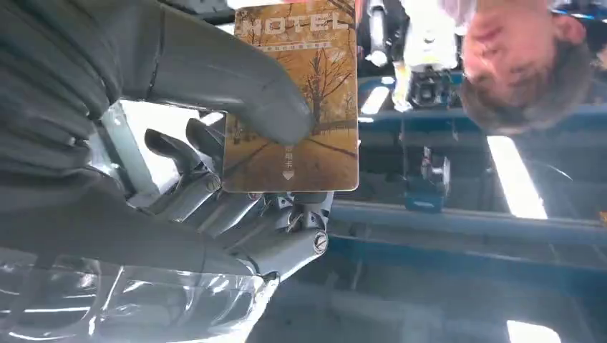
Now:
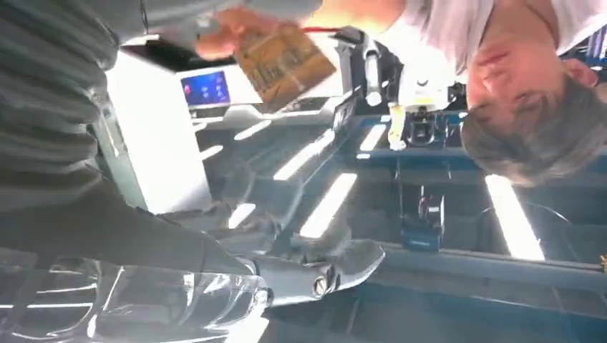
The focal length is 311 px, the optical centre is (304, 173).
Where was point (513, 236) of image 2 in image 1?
[515, 195]
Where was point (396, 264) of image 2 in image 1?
[398, 225]
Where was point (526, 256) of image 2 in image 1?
[526, 214]
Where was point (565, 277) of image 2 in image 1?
[564, 233]
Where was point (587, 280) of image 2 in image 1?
[585, 235]
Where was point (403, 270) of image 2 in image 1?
[406, 230]
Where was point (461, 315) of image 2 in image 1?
[462, 271]
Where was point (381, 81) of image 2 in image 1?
[386, 39]
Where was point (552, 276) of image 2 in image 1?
[551, 232]
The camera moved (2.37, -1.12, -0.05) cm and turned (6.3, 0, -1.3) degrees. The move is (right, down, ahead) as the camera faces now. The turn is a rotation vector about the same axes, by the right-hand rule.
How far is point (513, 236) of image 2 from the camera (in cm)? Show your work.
Same point in image 1: (515, 195)
Lens distortion: small
Without the rotation = (515, 195) rotated by (-6.3, 0, 1.3) degrees = (517, 235)
Shift in x = 517 - 513 = 4 px, too small to triangulate
Estimated depth ≈ 205.9 cm
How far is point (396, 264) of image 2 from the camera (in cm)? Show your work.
Same point in image 1: (398, 225)
Lens distortion: small
Without the rotation = (398, 225) rotated by (-6.3, 0, 1.3) degrees = (399, 263)
Shift in x = 399 - 396 = 3 px, too small to triangulate
Estimated depth ≈ 211.2 cm
